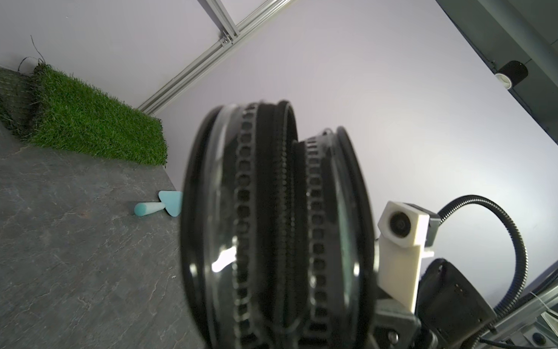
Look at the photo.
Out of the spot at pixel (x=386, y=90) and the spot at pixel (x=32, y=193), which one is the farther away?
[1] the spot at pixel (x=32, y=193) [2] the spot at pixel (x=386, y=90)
2
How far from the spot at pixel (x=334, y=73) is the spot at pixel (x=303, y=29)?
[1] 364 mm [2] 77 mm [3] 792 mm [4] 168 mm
4
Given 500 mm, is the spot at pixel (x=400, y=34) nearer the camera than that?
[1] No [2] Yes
1
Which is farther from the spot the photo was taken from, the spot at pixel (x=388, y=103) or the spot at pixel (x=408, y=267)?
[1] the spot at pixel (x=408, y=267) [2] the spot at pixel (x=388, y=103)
2
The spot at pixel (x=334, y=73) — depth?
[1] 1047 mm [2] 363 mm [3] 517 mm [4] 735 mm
4
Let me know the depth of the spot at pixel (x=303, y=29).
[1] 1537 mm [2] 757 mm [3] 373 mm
2
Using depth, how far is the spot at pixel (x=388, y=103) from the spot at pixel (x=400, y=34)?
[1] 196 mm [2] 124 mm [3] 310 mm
1
